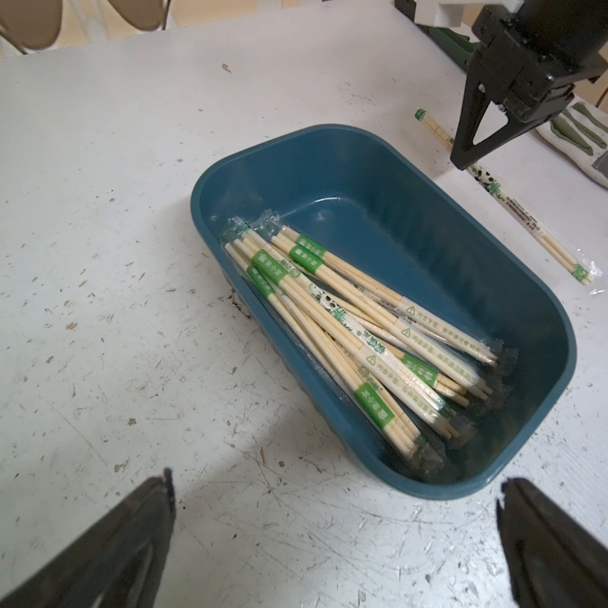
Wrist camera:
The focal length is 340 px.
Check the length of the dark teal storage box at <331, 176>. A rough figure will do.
26 cm
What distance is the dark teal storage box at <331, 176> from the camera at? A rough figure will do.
33 cm
